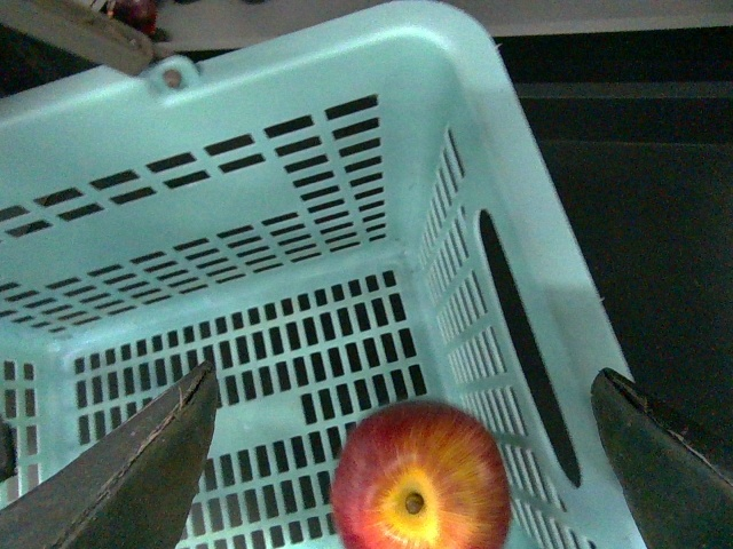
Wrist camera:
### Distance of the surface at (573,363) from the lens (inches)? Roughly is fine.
5 in

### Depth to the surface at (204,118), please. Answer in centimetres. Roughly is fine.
20 cm

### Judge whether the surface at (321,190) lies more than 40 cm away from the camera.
no

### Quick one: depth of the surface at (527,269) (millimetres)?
151 mm

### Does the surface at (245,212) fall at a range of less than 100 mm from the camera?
no

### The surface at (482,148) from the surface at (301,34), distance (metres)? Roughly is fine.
0.09 m

